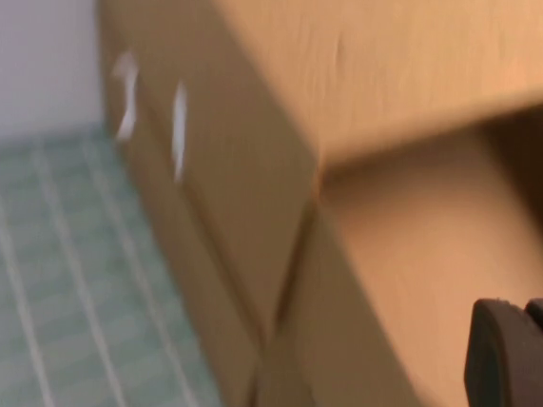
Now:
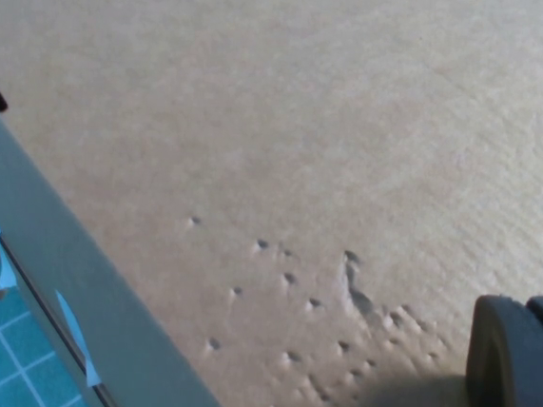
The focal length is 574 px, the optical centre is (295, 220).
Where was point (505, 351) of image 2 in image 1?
on the gripper
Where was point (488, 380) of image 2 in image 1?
on the gripper
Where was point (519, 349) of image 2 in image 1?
on the gripper
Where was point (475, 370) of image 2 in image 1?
on the gripper
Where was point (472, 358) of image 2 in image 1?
on the gripper
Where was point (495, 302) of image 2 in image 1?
on the gripper
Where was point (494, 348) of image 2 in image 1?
on the gripper
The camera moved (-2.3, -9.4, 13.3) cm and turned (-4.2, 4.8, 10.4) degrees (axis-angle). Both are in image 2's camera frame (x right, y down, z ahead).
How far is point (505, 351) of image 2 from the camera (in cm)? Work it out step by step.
Match in image 1: it moves with the camera, so can't triangulate
Estimated depth: about 9.3 cm
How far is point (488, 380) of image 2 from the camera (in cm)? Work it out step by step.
Match in image 1: it moves with the camera, so can't triangulate
Estimated depth: about 10.1 cm
